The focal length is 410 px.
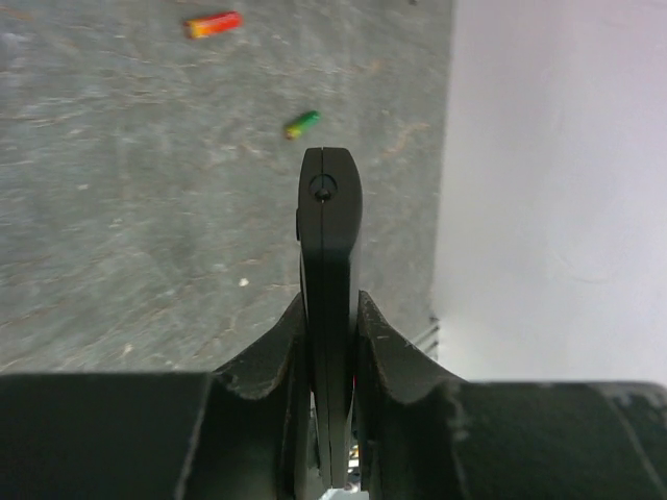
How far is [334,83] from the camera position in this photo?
1.289ft

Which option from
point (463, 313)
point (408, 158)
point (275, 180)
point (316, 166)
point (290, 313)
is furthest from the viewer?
point (463, 313)

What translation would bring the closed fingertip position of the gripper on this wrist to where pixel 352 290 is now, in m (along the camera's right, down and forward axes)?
(0.005, -0.010, -0.054)

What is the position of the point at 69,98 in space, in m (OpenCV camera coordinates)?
(-0.133, -0.075, 0.199)

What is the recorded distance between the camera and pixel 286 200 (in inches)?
13.83

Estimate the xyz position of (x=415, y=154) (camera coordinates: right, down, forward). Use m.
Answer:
(0.108, -0.139, 0.587)

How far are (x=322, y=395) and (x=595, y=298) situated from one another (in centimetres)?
65.6

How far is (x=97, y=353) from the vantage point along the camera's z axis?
0.740 ft

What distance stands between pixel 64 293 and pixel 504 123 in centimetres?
65.9

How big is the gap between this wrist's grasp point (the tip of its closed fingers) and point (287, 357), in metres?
0.059

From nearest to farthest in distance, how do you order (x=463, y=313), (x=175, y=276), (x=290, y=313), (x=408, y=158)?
(x=290, y=313) → (x=175, y=276) → (x=408, y=158) → (x=463, y=313)

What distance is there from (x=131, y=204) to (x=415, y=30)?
46.1cm

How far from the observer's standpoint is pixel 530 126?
2.132 ft

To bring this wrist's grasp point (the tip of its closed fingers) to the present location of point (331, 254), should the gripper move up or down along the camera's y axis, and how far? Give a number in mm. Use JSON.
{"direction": "up", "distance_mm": 19}

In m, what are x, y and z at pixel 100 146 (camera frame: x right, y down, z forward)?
(-0.127, -0.055, 0.214)

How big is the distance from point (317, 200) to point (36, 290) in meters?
0.180

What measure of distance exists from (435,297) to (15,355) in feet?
2.128

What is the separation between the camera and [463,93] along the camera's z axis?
0.692 metres

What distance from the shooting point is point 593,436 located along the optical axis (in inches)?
1.27

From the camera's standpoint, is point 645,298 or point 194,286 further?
point 645,298

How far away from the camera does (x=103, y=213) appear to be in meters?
0.220

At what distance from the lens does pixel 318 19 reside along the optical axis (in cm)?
36.0

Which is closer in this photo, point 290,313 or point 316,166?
point 316,166

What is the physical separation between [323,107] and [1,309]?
0.290m

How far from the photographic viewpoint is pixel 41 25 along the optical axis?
7.33 inches

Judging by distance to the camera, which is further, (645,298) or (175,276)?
(645,298)

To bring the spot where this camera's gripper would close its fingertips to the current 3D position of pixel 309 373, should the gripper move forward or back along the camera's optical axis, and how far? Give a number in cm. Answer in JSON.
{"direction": "back", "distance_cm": 3.9}
